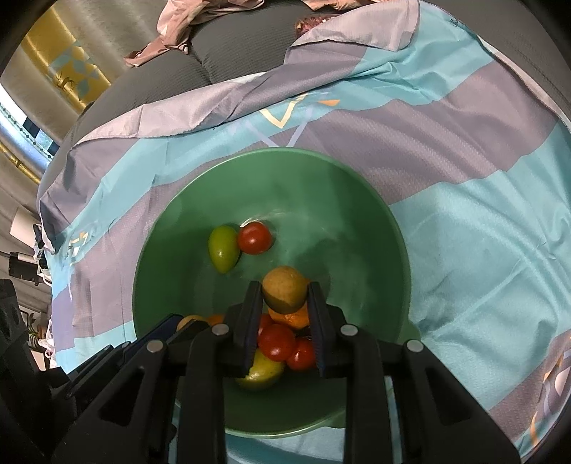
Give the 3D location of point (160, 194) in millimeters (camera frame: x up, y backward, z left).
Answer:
(55, -270, 177)

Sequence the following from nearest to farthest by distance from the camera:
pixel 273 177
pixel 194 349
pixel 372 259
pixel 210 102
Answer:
pixel 194 349, pixel 372 259, pixel 273 177, pixel 210 102

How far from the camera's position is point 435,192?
19.2 centimetres

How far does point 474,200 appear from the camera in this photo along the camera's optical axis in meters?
0.174

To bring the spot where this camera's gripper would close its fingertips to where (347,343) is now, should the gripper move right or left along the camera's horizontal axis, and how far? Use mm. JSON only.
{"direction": "right", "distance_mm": 22}

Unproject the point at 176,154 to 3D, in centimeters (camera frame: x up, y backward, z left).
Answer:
(14.5, -35.0, 20.3)

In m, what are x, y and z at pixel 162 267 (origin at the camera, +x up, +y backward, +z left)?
(-0.033, -0.181, 0.116)

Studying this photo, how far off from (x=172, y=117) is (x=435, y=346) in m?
0.534

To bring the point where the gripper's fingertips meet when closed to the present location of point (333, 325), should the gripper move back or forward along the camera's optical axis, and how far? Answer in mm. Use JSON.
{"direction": "back", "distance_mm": 45}

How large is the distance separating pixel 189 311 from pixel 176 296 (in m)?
0.020

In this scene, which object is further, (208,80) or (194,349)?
(208,80)

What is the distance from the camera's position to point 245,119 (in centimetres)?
30.7

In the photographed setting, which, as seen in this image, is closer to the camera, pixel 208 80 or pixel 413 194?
pixel 413 194

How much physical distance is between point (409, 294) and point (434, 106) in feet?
1.087

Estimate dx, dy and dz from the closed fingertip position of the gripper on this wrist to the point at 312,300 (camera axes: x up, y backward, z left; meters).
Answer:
(0.004, 0.025, -0.012)

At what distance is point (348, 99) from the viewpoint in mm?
288

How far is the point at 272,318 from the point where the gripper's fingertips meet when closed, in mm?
44

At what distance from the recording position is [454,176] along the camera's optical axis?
193 mm

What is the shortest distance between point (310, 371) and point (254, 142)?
286 millimetres

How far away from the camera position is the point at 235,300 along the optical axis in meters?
0.202

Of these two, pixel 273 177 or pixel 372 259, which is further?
pixel 273 177

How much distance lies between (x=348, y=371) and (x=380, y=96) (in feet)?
1.181

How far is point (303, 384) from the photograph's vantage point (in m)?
0.134

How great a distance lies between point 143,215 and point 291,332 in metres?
0.263

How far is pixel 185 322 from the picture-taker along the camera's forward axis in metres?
0.131

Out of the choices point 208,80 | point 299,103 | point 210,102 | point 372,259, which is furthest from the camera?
point 208,80

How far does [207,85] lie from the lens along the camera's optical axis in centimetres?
39.7
